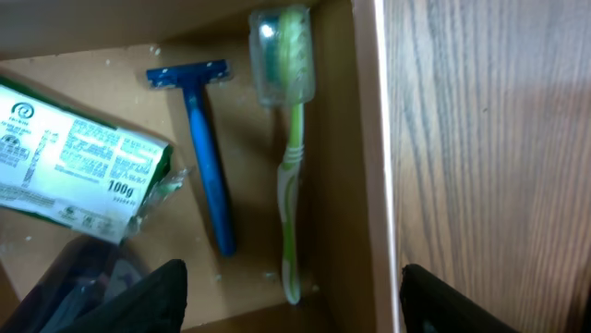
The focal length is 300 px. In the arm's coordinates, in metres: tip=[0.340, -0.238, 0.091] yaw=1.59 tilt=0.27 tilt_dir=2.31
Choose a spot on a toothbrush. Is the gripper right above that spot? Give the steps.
Toothbrush: at (280, 26)
Going straight down, the gripper lands at: (264, 178)
Gap right in the picture ≈ 0.001 m
Gap up in the picture ≈ 0.078 m
Picture right, in the arm's axes = (cos(yaw), sin(yaw)) = (cos(1.59), sin(1.59)) = (-0.019, 1.000)
Picture up, in the arm's axes = (-sin(yaw), cos(yaw)) = (-1.000, -0.019)
Move = gap right × picture right + gap up × picture up = 0.001 × (-0.019, 1.000) + 0.078 × (-1.000, -0.019) = (-0.078, 0.000) m
New position = tip + move = (0.340, -0.238) + (-0.078, 0.000) = (0.262, -0.238) m
Distance to move = √((-0.078)² + 0.000²) = 0.078 m
Lined up (within 0.02 m)? 0.078 ≥ 0.02, so no
